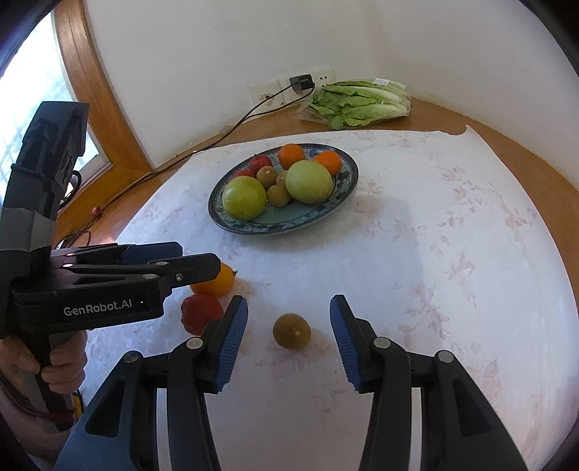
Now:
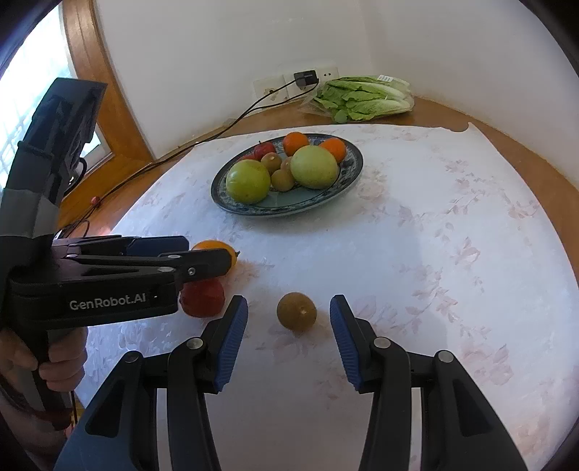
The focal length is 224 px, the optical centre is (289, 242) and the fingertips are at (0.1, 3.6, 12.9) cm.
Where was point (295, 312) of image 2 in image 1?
[290, 333]
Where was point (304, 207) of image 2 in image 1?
[300, 225]
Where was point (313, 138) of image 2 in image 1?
[309, 149]
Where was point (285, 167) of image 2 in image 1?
[280, 182]
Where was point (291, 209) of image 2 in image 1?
[286, 227]
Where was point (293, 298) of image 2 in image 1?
[288, 320]
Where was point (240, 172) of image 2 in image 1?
[235, 190]
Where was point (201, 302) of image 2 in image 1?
[201, 321]
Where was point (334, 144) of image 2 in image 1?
[328, 157]
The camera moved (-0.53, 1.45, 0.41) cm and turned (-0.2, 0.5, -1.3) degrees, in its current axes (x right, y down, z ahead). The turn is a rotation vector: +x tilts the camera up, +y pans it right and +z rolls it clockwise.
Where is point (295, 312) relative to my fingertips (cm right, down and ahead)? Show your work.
Match in image 1: (290, 333)
Lens distortion: too large to triangulate
Estimated depth: about 12.3 cm
Right of the camera: about 0.3 cm
Down from the camera: about 4.0 cm
From the fingertips = (right, down, depth) - fingertips = (0.3, 4.0, 12.3) - (0.1, 3.6, 12.9) = (0.2, 0.4, -0.6) cm
Between the fingers? yes
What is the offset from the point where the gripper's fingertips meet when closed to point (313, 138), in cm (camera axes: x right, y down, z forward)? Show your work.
Match in image 1: (309, 149)
Lens distortion: too large to triangulate
Estimated depth: about 28.6 cm
Right of the camera: about 3.3 cm
Down from the camera: about -14.3 cm
From the fingertips = (right, down, depth) - fingertips = (3.3, -14.3, 28.6) - (0.1, 3.6, 12.9) = (3.2, -17.9, 15.7) cm
Between the fingers? no
